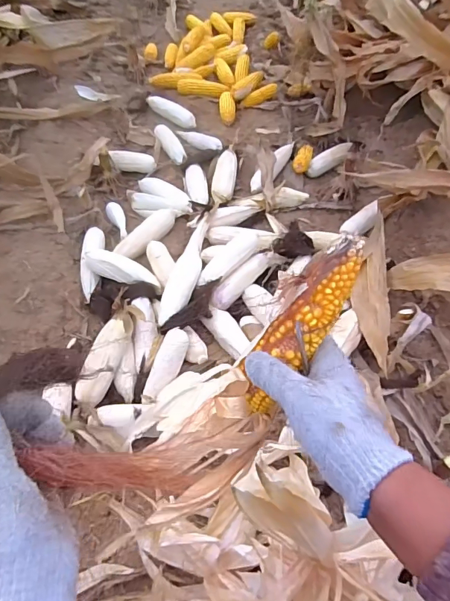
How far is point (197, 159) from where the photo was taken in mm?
1294

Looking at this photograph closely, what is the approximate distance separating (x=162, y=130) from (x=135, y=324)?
2.366ft

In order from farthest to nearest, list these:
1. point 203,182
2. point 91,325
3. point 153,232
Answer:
point 203,182 → point 153,232 → point 91,325

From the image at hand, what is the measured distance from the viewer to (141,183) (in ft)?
4.061

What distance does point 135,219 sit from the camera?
119.8cm

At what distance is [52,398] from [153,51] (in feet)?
4.803

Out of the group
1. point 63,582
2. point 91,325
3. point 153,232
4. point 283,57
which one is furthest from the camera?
point 283,57

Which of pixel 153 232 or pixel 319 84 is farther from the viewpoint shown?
pixel 319 84

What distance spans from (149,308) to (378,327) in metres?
0.487

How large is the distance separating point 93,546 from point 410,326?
69.5cm

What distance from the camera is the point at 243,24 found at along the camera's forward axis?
5.894 feet

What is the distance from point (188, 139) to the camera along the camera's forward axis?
4.436 feet

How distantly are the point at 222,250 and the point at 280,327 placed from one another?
0.643 meters

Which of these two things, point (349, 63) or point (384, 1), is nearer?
point (384, 1)

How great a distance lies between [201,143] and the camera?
131.5cm

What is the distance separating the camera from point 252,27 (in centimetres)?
183.0

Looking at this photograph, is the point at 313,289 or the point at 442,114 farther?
the point at 442,114

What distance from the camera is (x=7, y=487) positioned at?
264 mm

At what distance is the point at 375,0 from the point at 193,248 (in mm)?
931

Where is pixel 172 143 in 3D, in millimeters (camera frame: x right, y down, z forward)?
(-160, -477, 1309)

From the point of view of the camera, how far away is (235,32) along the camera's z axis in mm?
1767

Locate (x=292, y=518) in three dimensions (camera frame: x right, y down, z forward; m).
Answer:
(0.083, 0.268, 0.528)

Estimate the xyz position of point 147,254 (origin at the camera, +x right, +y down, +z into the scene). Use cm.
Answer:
(-18.7, -11.1, 104.4)
